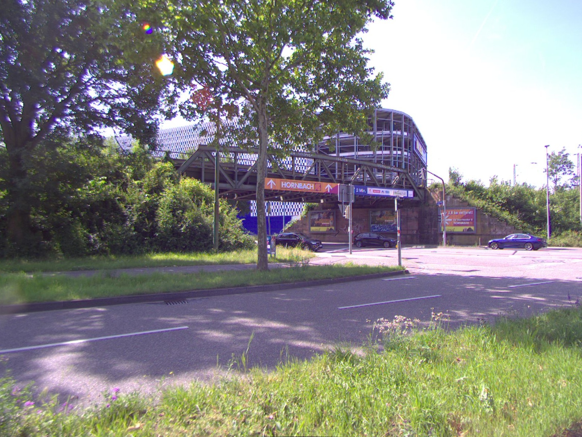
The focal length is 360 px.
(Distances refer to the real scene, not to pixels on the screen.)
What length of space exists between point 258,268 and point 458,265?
32.3 feet

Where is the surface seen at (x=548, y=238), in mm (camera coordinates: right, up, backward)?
(26918, -1974, -36460)

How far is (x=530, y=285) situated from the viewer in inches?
378

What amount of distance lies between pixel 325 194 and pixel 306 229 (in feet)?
32.0

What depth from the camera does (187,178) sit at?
25.7m

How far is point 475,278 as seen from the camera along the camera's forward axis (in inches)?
444

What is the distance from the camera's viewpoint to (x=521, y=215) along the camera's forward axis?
39.5 meters

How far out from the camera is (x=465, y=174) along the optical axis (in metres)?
44.2

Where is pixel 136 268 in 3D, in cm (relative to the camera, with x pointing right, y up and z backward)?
(-568, -179, -1338)

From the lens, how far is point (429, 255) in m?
22.2

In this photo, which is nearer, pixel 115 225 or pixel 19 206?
pixel 19 206

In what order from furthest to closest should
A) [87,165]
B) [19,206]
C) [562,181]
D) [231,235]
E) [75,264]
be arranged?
[562,181] > [231,235] > [87,165] > [19,206] > [75,264]

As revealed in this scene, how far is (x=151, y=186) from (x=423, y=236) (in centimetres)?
3094

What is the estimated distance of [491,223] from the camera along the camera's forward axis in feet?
126

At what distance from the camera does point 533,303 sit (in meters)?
7.24

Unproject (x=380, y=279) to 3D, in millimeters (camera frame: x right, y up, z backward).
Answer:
(2835, -1863, -11201)

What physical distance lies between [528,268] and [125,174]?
2282 centimetres

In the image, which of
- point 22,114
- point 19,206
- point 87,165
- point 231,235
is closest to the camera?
point 19,206

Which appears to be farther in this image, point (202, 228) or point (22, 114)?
point (202, 228)

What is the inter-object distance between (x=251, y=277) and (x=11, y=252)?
1353 cm

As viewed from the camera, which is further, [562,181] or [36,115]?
[562,181]

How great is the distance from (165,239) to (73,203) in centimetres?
477

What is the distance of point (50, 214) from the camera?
61.4 ft
